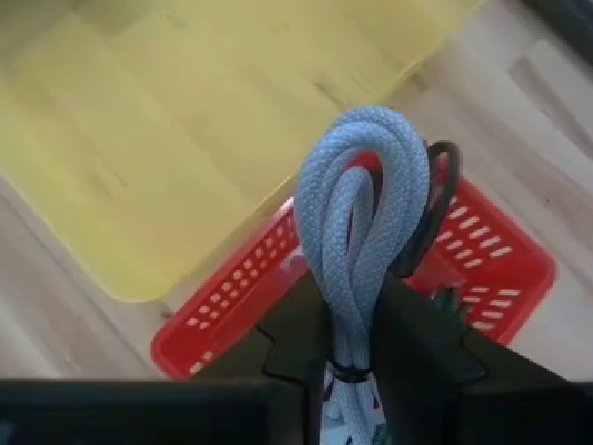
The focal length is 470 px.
finger alignment to the yellow bin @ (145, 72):
Left by 0.10 metres and up by 0.03 metres
the red basket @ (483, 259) L/R of the fingertips:
Right
fingers to the red basket forward along the gripper's pointing direction:
0.12 metres
